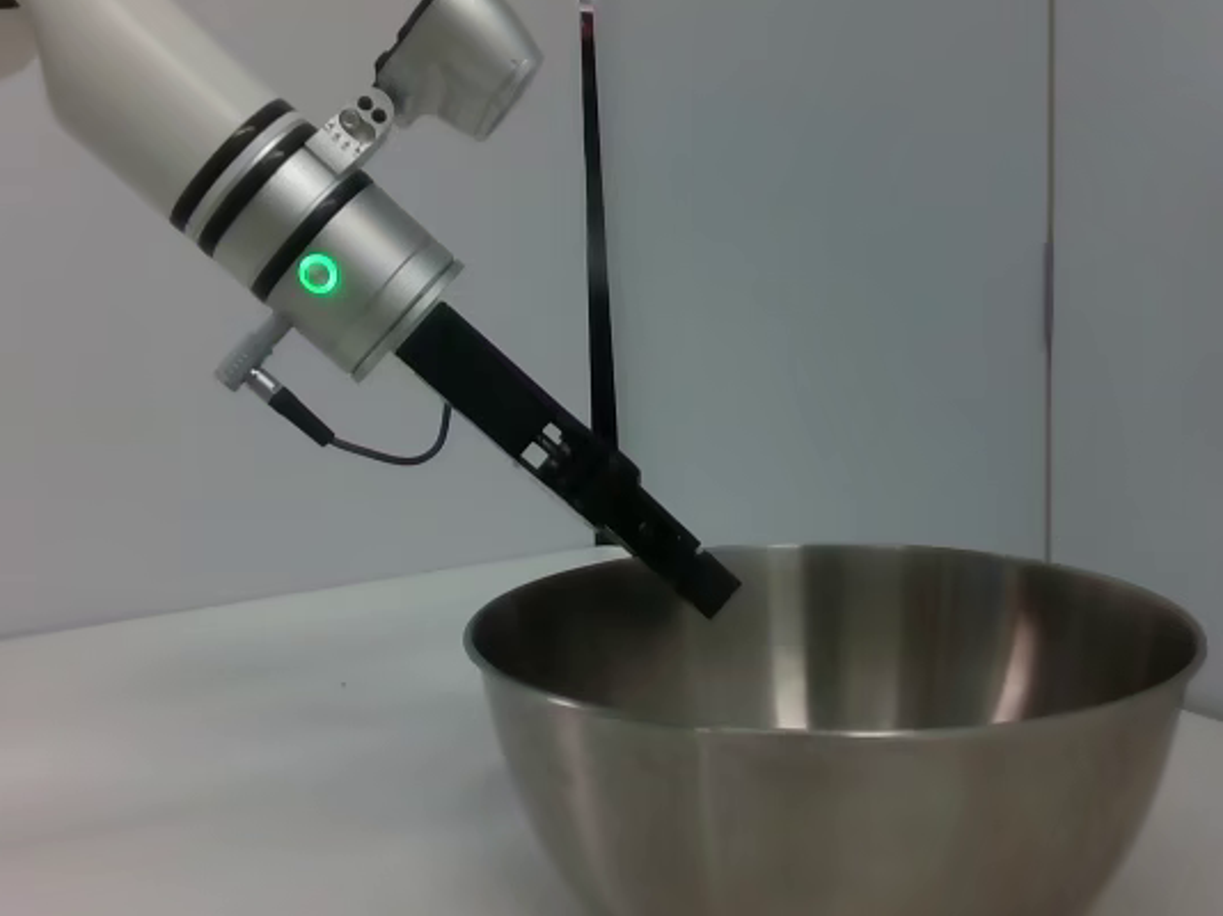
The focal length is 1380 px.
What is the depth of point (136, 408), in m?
0.811
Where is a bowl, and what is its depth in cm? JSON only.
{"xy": [827, 809], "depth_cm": 34.7}
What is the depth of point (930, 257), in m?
0.700
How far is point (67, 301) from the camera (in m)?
0.783
